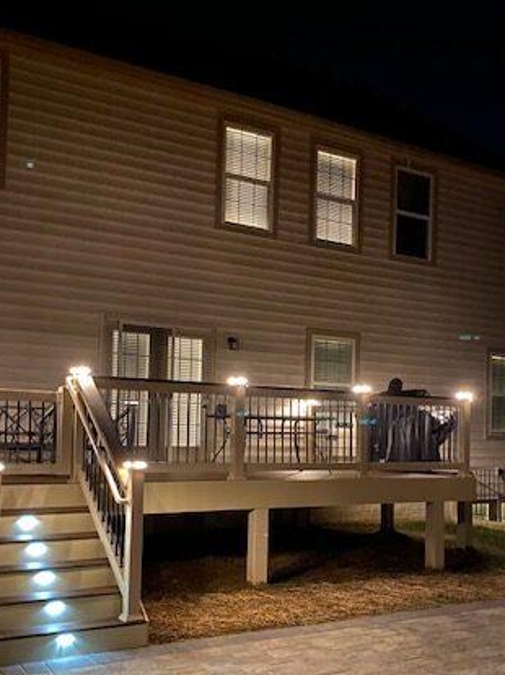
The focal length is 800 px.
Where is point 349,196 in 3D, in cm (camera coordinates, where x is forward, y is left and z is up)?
(1420, -171, 246)

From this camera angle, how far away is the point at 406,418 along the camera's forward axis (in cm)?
1117

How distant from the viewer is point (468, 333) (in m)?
15.1

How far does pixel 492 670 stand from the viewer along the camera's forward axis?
605 centimetres

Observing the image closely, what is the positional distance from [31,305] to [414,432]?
5.65 metres

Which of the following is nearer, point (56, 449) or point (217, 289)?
point (56, 449)

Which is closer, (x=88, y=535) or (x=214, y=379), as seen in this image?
(x=88, y=535)

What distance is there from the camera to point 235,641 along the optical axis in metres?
6.97

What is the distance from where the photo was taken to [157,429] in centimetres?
969

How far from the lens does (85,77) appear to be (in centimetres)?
1199

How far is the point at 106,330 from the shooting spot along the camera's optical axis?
38.9 feet

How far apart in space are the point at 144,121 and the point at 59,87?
1288mm

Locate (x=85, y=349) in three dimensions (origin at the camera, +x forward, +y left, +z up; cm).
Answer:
(1165, 239, -19)

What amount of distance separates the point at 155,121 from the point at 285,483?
6.14m

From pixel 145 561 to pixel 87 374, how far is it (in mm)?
2998

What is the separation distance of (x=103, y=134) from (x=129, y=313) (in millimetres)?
2618

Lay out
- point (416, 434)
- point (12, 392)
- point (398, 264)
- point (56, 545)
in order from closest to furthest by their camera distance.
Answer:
point (56, 545), point (12, 392), point (416, 434), point (398, 264)

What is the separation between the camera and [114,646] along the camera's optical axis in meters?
6.70

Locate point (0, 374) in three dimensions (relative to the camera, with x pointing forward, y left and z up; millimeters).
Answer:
(10997, 3386, -508)

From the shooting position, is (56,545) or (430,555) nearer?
(56,545)

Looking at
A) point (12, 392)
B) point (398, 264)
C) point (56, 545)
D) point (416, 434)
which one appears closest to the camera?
point (56, 545)

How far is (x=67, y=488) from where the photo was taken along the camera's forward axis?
829 cm

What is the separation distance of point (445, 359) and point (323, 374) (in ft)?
8.83
